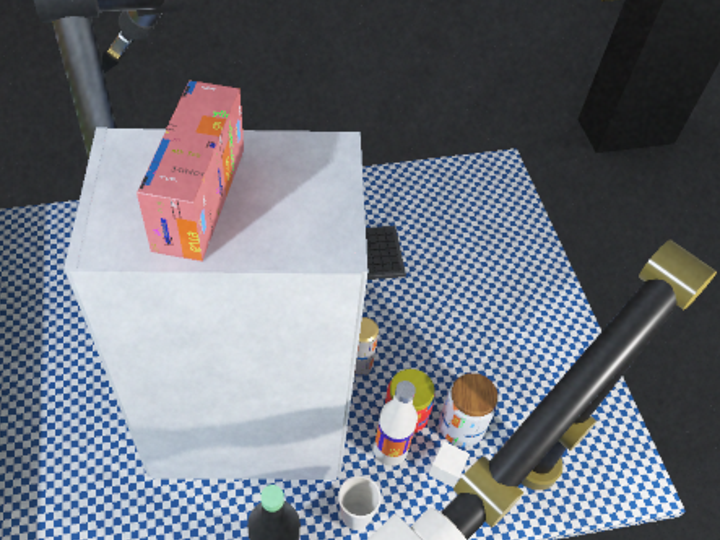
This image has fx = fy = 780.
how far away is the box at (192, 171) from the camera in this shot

Approx. 0.80 m

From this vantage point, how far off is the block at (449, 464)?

Approx. 1.33 m

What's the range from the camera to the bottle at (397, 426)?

Approx. 1.25 m

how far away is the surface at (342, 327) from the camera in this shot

Approx. 0.95 m

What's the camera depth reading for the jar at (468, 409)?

Approx. 1.30 m

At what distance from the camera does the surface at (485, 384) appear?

Approx. 1.33 m

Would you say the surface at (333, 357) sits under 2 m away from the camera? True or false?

True

